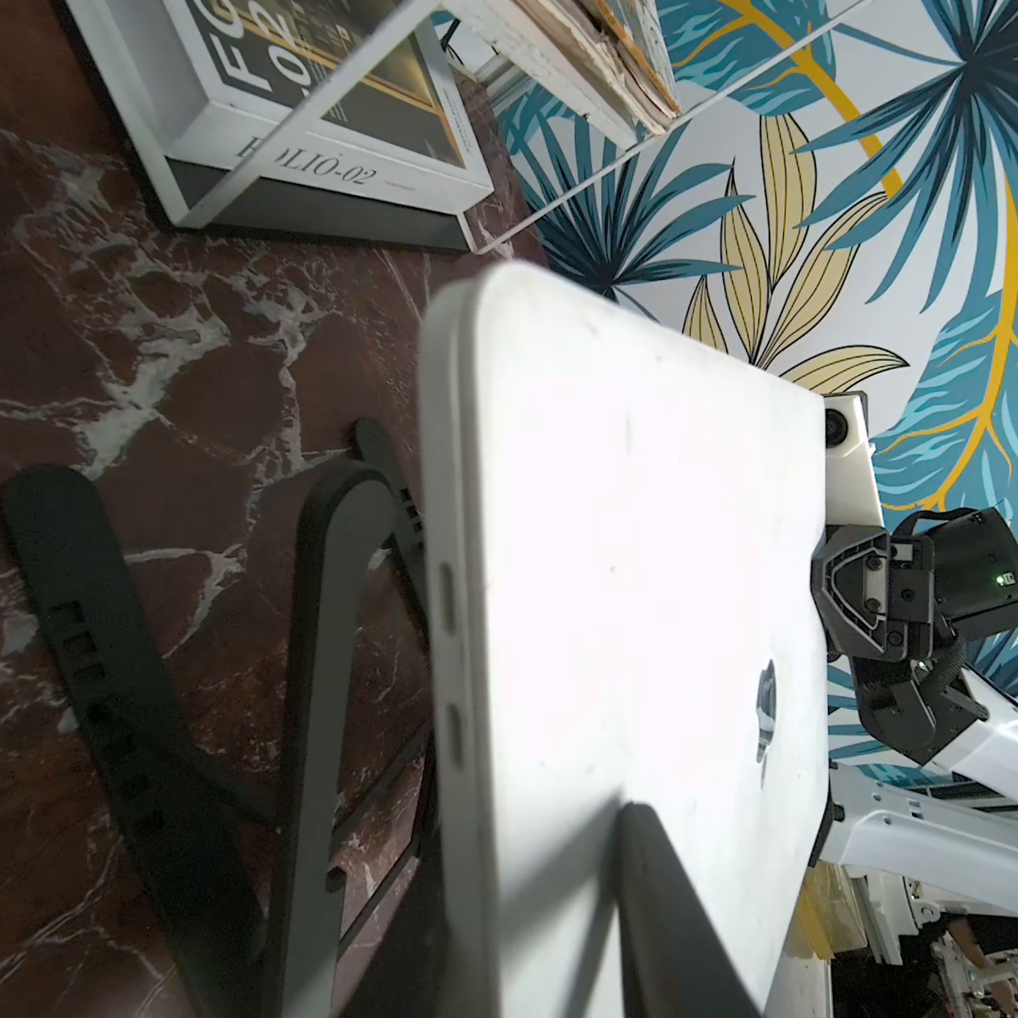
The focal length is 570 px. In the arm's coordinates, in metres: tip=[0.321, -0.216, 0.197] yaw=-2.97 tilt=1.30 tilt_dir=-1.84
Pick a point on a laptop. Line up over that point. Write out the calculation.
Laptop: at (621, 461)
Where the gripper would land: (50, 872)
Offset right in the picture ≈ -0.025 m (as if seen from straight overhead; perspective puts the point's pixel right of the landing spot)
Offset up in the picture ≈ 0.043 m
Picture right, in the arm's axes = (cos(yaw), sin(yaw)) = (cos(-2.97), sin(-2.97)) = (-0.985, -0.171)
Picture up, in the arm's axes = (-sin(yaw), cos(yaw)) = (0.171, -0.985)
Move = offset right × picture right + offset up × picture up = -0.025 × (-0.985, -0.171) + 0.043 × (0.171, -0.985) = (0.032, -0.038) m
Goal = tip + move = (0.321, -0.216) + (0.032, -0.038) = (0.353, -0.254) m
Length of the move = √(0.032² + (-0.038)²) = 0.050 m
Lined up to begin with (within 0.02 m)? 0.050 ≥ 0.02, so no
